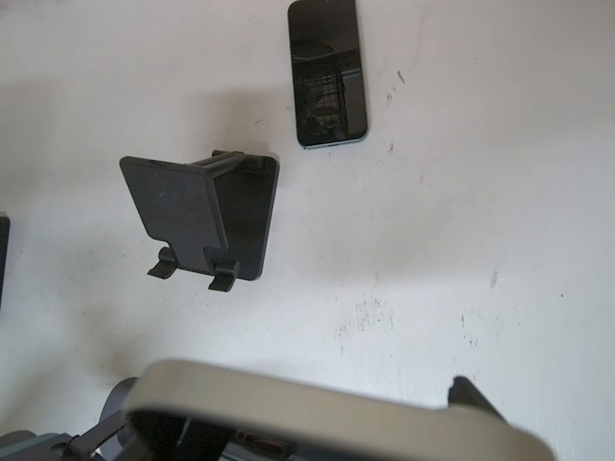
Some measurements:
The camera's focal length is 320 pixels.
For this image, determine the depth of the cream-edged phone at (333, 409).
5.4 cm
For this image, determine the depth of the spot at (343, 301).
30.2 cm
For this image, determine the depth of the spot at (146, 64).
37.1 cm
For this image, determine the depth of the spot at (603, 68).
27.0 cm
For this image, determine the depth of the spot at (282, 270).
31.6 cm
